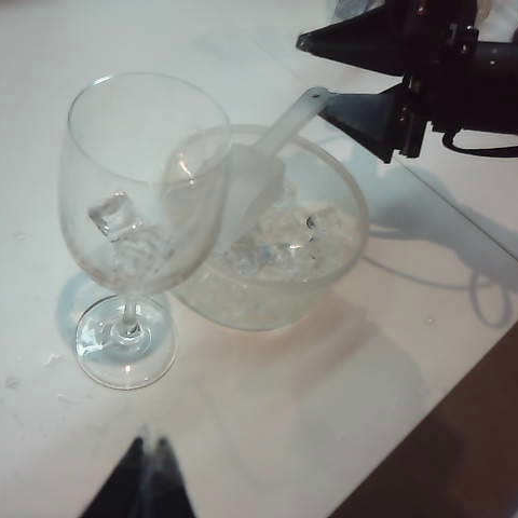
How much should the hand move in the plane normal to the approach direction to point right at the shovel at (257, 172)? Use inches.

right: 2.1 inches; down: 1.9 inches

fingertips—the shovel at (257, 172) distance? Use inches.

12.6 inches

